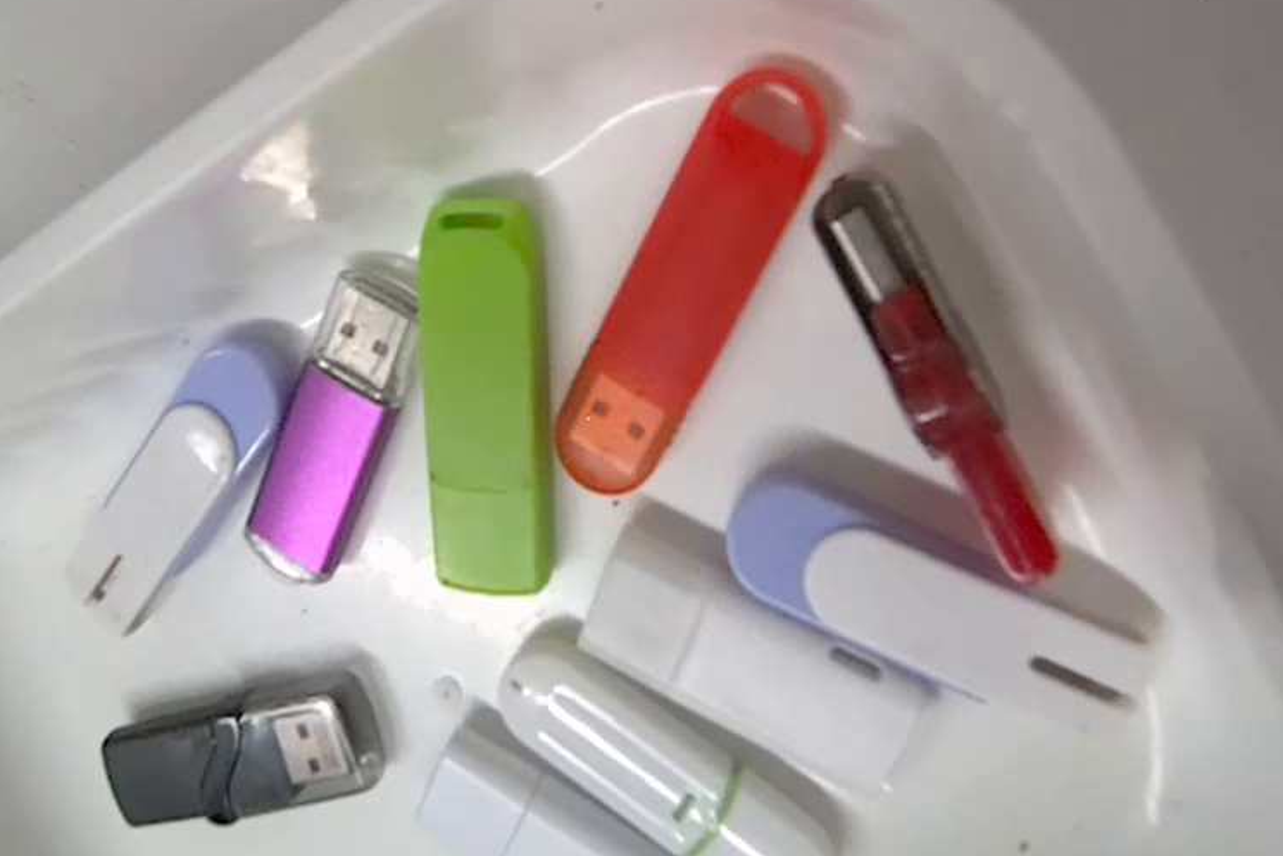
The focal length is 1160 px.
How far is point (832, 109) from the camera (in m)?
0.163
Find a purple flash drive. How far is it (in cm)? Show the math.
Pixel: (354, 380)
Opposite edges: (281, 574), (389, 279)
Size in the image = √((389 − 281)² + (574 − 279)²) = 314 px
True size ≈ 5.1 cm
Depth = focal length × true size / size in the image = 1160 × 5.1 / 314 = 18.8 cm
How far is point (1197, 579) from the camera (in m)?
0.162
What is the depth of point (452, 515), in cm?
18.3
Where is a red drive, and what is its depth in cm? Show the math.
Pixel: (733, 201)
Opposite edges: (585, 485), (797, 76)
Size in the image = √((797 − 585)² + (485 − 76)²) = 461 px
True size ≈ 6.4 cm
Depth = focal length × true size / size in the image = 1160 × 6.4 / 461 = 16.1 cm
